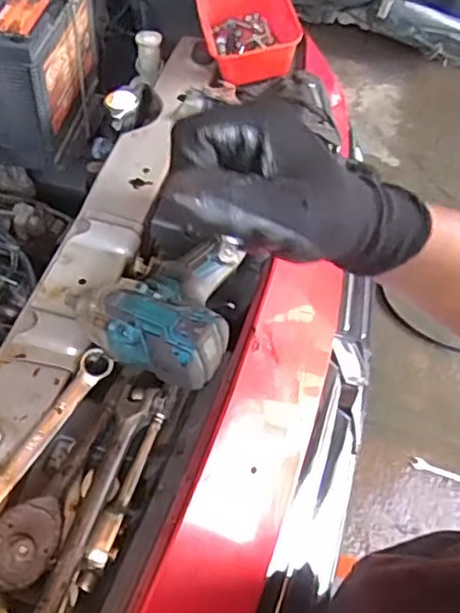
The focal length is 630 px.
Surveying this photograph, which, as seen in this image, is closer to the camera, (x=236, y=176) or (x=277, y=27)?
(x=236, y=176)

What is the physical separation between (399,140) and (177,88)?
1.446m

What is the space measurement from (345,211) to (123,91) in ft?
1.821

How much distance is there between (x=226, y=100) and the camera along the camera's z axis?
2.612ft

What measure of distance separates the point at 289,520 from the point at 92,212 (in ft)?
1.253

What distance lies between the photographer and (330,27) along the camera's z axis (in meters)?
2.294

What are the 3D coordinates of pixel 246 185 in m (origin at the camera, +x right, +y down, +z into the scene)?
(0.007, -0.054, 0.285)

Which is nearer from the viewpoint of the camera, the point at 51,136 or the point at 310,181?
the point at 310,181

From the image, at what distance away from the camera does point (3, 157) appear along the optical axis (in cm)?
90.4

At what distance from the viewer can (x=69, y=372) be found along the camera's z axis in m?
0.535

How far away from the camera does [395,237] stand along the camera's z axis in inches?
13.56

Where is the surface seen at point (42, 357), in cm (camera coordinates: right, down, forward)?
(-16.4, 4.4, 53.9)

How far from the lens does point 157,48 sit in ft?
2.832

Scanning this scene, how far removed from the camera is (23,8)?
0.804m

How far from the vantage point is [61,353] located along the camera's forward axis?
54.1 cm

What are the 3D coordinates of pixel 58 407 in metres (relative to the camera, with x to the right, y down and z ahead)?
(-0.143, 0.084, 0.515)

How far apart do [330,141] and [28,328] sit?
424 millimetres

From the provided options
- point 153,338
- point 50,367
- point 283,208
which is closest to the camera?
point 283,208

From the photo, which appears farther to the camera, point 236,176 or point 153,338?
point 153,338

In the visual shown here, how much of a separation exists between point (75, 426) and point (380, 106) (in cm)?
194.7

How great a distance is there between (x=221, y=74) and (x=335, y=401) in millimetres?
438

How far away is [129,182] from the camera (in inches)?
27.63

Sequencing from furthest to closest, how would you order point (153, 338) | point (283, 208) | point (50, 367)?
point (50, 367) → point (153, 338) → point (283, 208)
